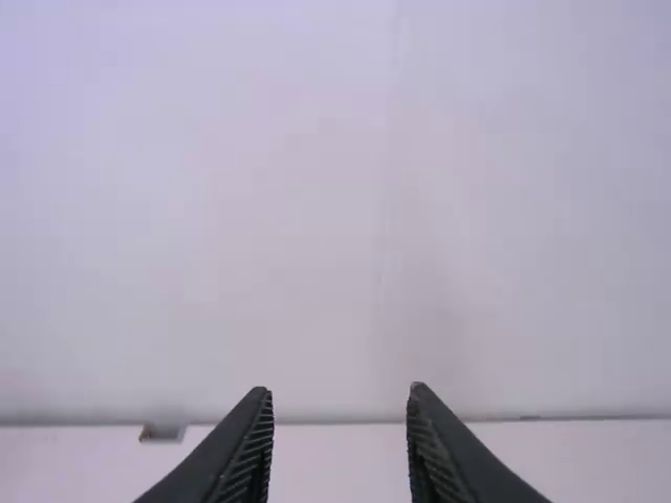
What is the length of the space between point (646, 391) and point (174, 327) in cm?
72.6

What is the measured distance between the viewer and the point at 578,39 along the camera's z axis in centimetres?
41.9

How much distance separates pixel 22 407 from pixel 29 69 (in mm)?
513

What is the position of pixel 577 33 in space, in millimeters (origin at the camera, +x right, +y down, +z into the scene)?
(246, -229, 417)

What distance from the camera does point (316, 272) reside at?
53.8cm

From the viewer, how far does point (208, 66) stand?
429 mm

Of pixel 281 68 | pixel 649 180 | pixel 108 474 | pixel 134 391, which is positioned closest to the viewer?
pixel 281 68

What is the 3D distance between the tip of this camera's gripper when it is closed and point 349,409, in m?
0.59

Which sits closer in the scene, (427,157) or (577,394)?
(427,157)

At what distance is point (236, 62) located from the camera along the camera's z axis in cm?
42.7

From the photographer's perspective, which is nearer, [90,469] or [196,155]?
[196,155]

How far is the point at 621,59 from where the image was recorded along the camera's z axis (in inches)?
16.78

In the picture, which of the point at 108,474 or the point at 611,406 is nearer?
the point at 108,474

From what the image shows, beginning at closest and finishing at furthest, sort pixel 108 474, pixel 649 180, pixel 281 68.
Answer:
1. pixel 281 68
2. pixel 649 180
3. pixel 108 474

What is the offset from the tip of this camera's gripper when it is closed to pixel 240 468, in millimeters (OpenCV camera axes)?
(-16, 0, -28)

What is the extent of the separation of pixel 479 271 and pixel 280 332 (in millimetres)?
284

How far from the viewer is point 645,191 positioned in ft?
1.61

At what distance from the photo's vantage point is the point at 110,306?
0.56 m

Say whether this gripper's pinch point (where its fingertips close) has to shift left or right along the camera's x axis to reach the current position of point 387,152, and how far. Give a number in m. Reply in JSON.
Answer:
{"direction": "right", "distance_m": 0.057}

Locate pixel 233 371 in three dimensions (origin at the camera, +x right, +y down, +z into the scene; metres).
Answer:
(-0.155, 0.172, 0.614)

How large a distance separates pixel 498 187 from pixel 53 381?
2.269ft

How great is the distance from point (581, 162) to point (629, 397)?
41.6cm

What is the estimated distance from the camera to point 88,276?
21.04 inches

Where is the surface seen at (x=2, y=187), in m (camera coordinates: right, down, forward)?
(-0.392, -0.081, 0.477)

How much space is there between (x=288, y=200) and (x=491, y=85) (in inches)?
10.12

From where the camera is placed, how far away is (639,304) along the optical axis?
56.6 cm

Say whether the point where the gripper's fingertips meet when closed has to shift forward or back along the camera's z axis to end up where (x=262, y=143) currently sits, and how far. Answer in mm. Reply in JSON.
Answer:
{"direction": "forward", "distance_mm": 364}
